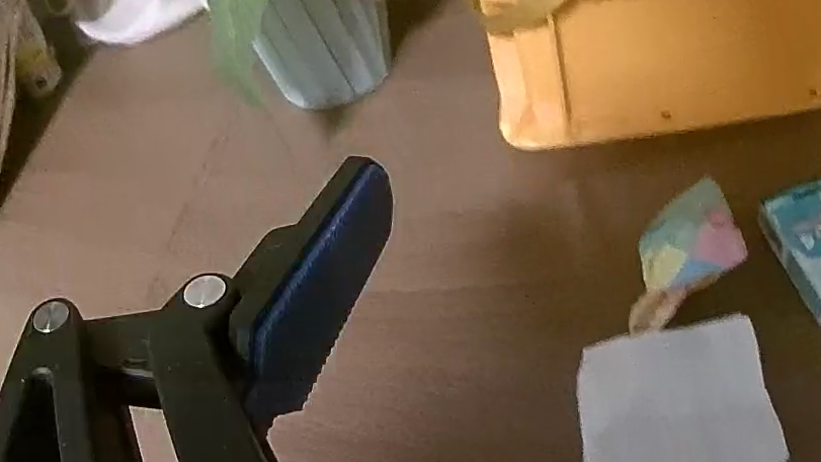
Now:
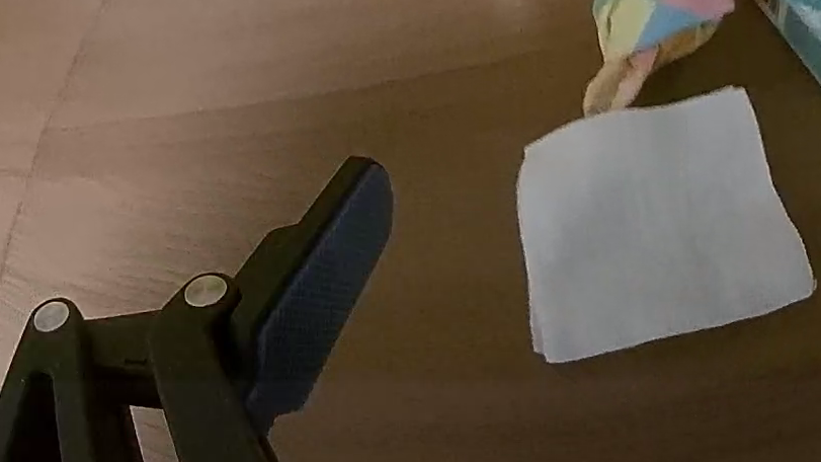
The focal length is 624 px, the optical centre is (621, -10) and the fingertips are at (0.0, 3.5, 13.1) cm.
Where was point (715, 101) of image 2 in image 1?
[726, 325]
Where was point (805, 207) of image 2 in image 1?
[787, 401]
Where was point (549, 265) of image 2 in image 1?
[599, 434]
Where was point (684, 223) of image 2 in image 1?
[698, 409]
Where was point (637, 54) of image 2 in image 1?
[671, 289]
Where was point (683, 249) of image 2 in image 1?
[696, 428]
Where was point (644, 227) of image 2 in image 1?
[669, 411]
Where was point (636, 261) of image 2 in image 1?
[662, 435]
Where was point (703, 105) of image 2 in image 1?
[717, 328]
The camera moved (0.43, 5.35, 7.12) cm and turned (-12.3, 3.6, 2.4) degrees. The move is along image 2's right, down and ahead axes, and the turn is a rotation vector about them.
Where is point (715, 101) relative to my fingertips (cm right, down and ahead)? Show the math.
In image 1: (726, 325)
Lens distortion: too large to triangulate
Depth ≈ 19.7 cm
Right of the camera = (x - centre x) · depth / focal length = (715 - 621) · 19.7 / 624 = 3.0 cm
Down from the camera = (y - centre y) · depth / focal length = (101 - (-10)) · 19.7 / 624 = 3.5 cm
From the fingertips = (right, down, depth) - fingertips = (3.0, 3.5, 19.7) - (0.0, 3.5, 13.1) = (3.0, 0.0, 6.6) cm
If I closed now, would that point be between the fingertips? no
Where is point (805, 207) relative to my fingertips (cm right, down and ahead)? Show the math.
In image 1: (787, 401)
Lens distortion: too large to triangulate
Depth ≈ 18.4 cm
Right of the camera ≈ 5.8 cm
Down from the camera ≈ 6.9 cm
From the fingertips = (right, down, depth) - fingertips = (5.8, 6.9, 18.4) - (0.0, 3.5, 13.1) = (5.8, 3.4, 5.3) cm
If I closed now, would that point be between the fingertips? no
